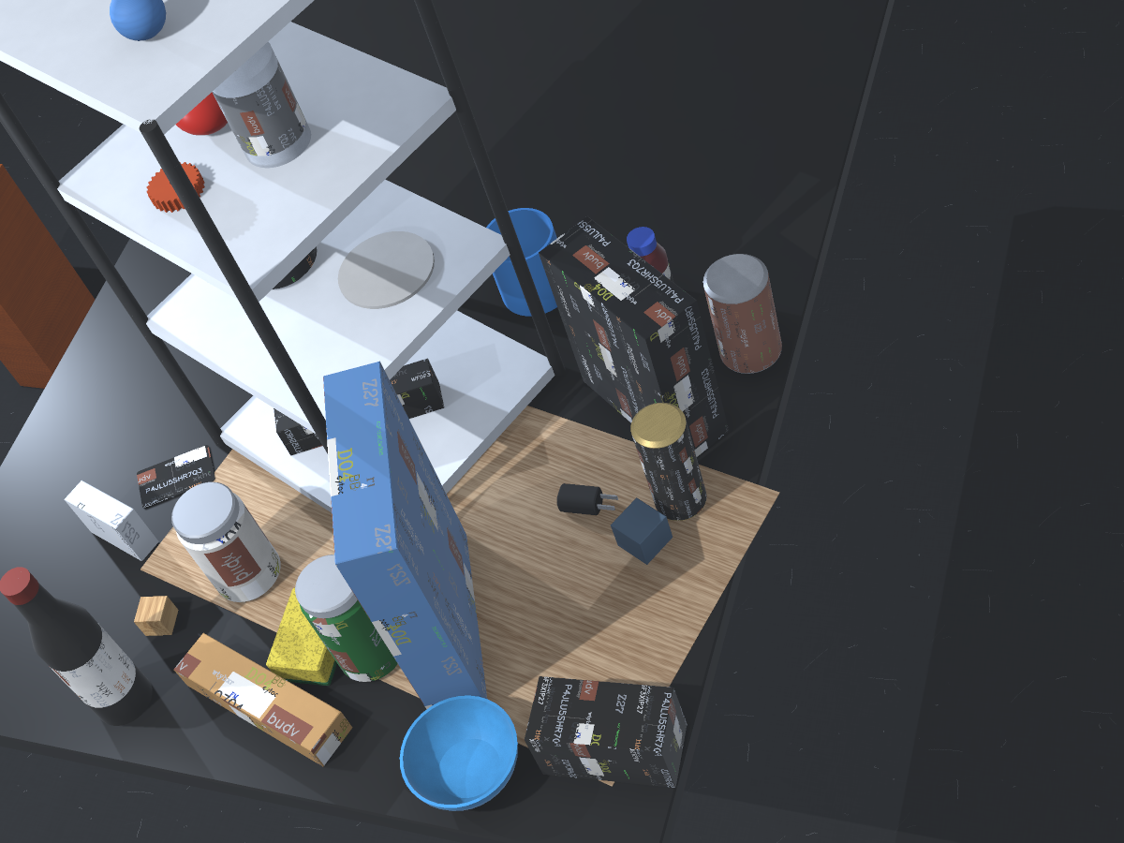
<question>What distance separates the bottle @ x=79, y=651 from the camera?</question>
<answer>1.55 meters or so.</answer>
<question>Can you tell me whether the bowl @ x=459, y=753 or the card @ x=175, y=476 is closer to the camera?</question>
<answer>Looks like the bowl.</answer>
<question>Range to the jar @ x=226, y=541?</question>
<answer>It's about 1.62 meters away.</answer>
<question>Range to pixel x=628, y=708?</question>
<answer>Approximately 1.45 meters.</answer>
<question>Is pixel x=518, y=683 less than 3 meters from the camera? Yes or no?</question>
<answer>yes</answer>
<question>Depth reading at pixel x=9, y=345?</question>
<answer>3.12 meters or so.</answer>
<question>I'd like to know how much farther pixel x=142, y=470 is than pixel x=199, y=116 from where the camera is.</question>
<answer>My estimate is 0.36 meters.</answer>
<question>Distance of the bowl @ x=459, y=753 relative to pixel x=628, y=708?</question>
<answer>~0.19 meters</answer>
